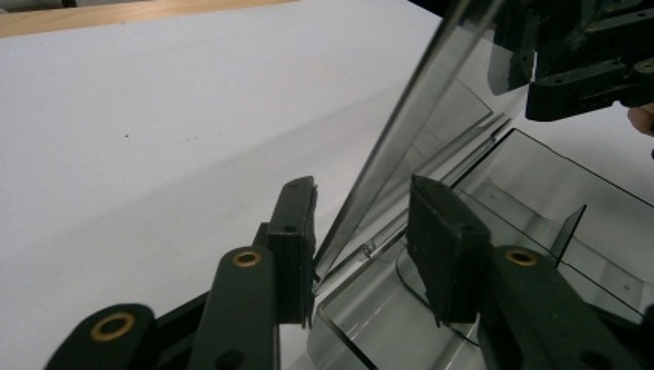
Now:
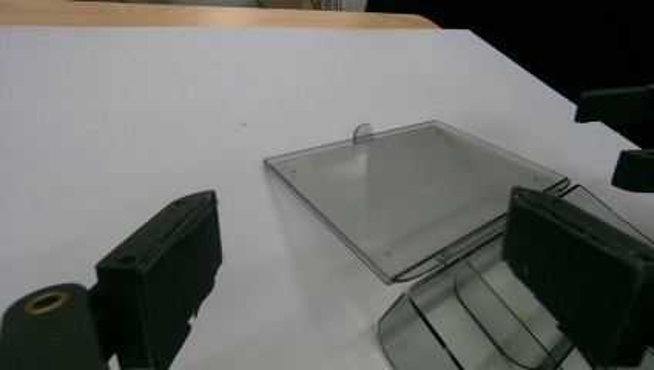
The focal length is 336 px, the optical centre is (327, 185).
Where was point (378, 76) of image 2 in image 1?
[290, 51]
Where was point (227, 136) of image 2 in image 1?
[105, 155]
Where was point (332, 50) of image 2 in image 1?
[234, 32]
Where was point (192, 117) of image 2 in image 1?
[56, 141]
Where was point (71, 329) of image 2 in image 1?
on the gripper
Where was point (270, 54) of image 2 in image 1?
[158, 49]
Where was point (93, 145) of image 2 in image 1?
out of view
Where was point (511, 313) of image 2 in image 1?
hidden
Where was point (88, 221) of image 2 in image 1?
out of view
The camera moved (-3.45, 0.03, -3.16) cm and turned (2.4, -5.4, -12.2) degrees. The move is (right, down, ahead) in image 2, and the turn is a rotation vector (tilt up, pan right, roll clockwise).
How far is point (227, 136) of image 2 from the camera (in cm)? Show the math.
Match in image 1: (105, 155)
Lens distortion: small
Corrected for the turn = (105, 155) rotated by (-2.4, 5.4, 12.2) degrees = (158, 130)
Disparity in x = 158 − 227 = -69 px
Pixels from centre = 158 − 327 = -169 px
Depth = (focal length × move right − pixels from centre × move ahead) / disparity = (336 × (-3.45) − (-169) × (-3.16)) / (-69) = (-1159.2 − 534.04) / (-69) = -1693.24 / (-69) = 24.5 cm
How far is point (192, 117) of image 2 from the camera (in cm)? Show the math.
Match in image 1: (56, 141)
Lens distortion: small
Corrected for the turn = (56, 141) rotated by (-2.4, 5.4, 12.2) degrees = (119, 109)
Disparity in x = 119 − 192 = -73 px
Pixels from centre = 119 − 327 = -208 px
Depth = (focal length × move right − pixels from centre × move ahead) / disparity = (336 × (-3.45) − (-208) × (-3.16)) / (-73) = (-1159.2 − 657.28) / (-73) = -1816.48 / (-73) = 24.9 cm
